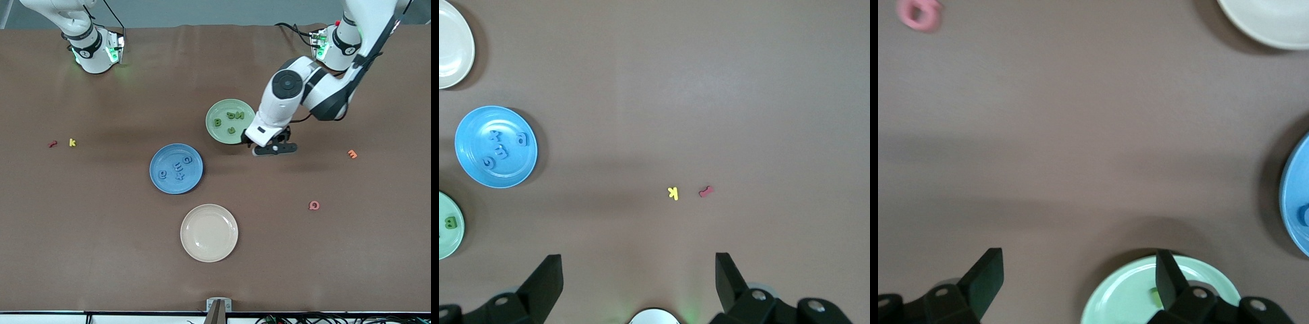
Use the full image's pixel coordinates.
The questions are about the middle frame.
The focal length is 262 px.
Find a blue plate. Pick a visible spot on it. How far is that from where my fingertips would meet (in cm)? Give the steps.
Where the fingertips would meet: pixel (638, 258), depth ≈ 16.4 cm
Blue plate: pixel (473, 135), depth ≈ 62.7 cm
Forward = object depth − fingertip depth = 62.7 − 16.4 = 46.3 cm
Right of the fingertips ≈ -43.3 cm
Down from the fingertips ≈ -12.7 cm
Straight-line distance = √(forward² + right² + down²) = √(46.3² + (-43.3)² + (-12.7)²) = 64.7 cm
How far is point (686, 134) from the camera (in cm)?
63.0
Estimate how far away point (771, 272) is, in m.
0.689
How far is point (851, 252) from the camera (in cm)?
67.5
